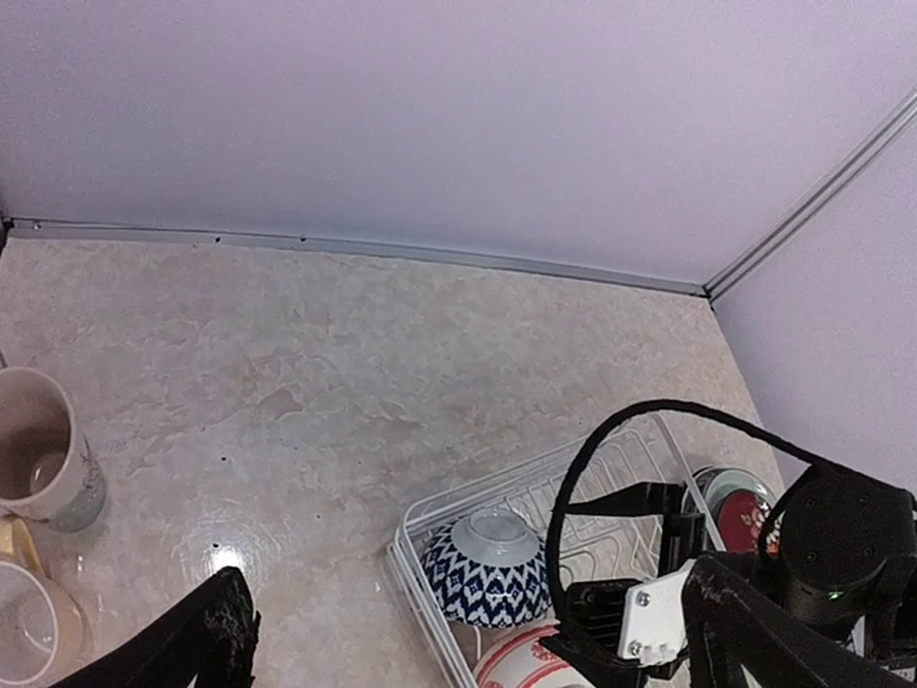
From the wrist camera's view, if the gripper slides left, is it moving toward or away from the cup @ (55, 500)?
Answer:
Toward
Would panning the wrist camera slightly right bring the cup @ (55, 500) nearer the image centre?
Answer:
No
